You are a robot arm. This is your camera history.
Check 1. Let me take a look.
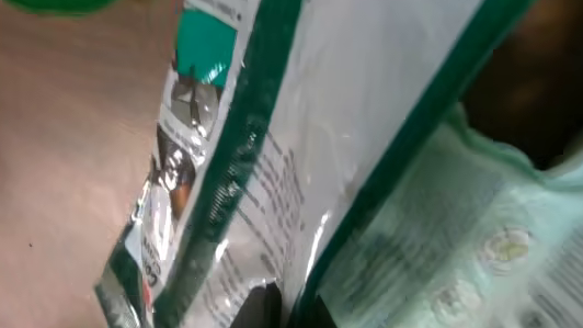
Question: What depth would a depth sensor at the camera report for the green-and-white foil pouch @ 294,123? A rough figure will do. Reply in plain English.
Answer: Relative to the camera, the green-and-white foil pouch @ 294,123 sits at a depth of 14 cm.

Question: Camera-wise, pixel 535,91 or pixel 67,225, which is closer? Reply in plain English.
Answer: In the depth comparison of pixel 535,91 and pixel 67,225, the closer one is pixel 535,91.

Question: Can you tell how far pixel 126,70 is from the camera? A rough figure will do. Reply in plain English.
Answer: The distance from the camera to pixel 126,70 comes out to 18 cm.

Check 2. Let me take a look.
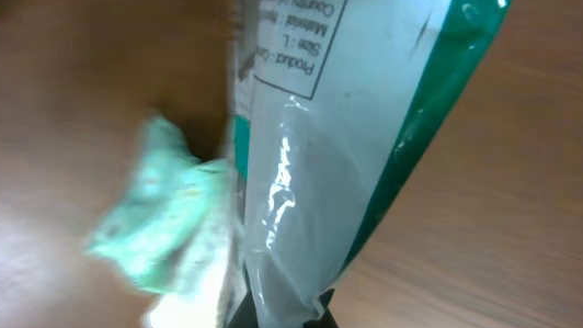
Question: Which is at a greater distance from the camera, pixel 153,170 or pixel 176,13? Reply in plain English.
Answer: Of pixel 153,170 and pixel 176,13, the camera is farther from pixel 176,13.

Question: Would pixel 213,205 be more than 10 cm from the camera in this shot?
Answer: yes

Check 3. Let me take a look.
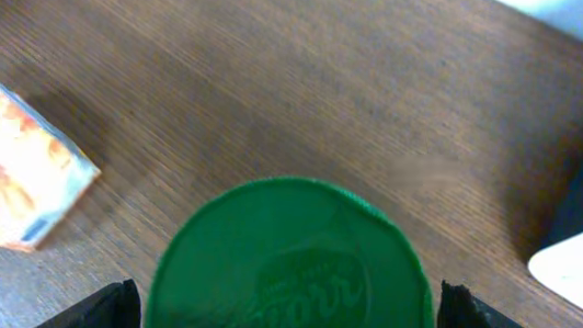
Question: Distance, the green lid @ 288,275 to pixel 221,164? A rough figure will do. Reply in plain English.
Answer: Pixel 221,164 lies at a distance from the green lid @ 288,275 of about 11 cm.

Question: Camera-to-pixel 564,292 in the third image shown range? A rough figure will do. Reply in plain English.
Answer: From the lens, pixel 564,292 in the third image shown is about 15 cm away.

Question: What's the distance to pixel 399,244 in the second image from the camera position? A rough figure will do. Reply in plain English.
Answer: Seen from the camera, pixel 399,244 in the second image lies at a depth of 26 cm.

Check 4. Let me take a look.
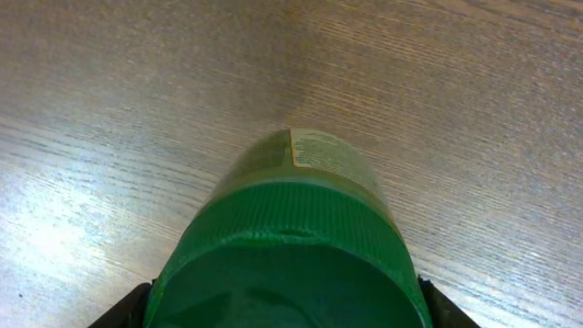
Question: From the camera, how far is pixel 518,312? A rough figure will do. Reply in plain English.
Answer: In this image, the depth of pixel 518,312 is roughly 22 cm.

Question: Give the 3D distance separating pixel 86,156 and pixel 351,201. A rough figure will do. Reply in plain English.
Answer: distance from pixel 86,156 to pixel 351,201 is roughly 23 cm

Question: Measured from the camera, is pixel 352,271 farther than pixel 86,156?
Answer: no

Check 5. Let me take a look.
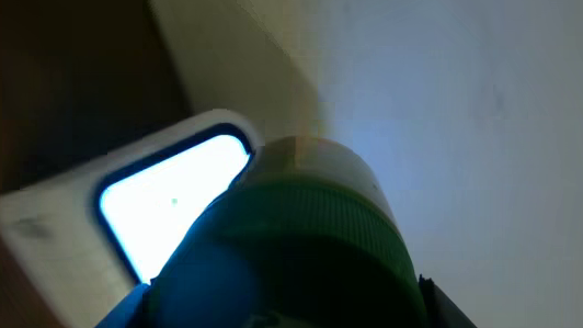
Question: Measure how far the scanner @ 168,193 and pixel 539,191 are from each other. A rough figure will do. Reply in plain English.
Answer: The vector from the scanner @ 168,193 to pixel 539,191 has a length of 17 cm.

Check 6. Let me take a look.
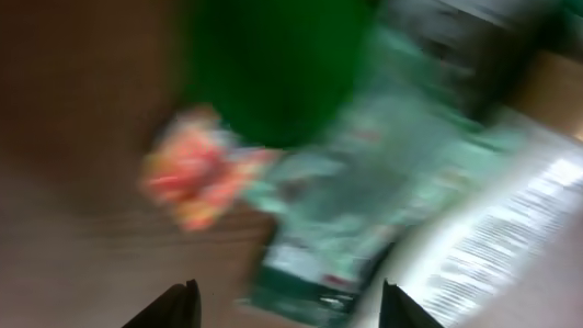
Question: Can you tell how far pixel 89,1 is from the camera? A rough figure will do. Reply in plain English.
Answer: The distance from the camera to pixel 89,1 is 20 cm.

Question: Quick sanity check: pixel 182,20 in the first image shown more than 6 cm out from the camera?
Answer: yes

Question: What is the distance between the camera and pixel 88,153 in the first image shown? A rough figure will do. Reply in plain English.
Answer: Pixel 88,153 in the first image shown sits 21 cm from the camera.

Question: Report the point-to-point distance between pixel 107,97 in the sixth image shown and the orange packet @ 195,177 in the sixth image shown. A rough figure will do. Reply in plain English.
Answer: The vector from pixel 107,97 in the sixth image shown to the orange packet @ 195,177 in the sixth image shown has a length of 8 cm.

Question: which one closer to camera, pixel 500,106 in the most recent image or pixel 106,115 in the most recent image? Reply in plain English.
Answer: Between pixel 106,115 in the most recent image and pixel 500,106 in the most recent image, the nearer to the camera turns out to be pixel 500,106 in the most recent image.

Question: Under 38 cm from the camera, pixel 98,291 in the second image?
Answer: yes

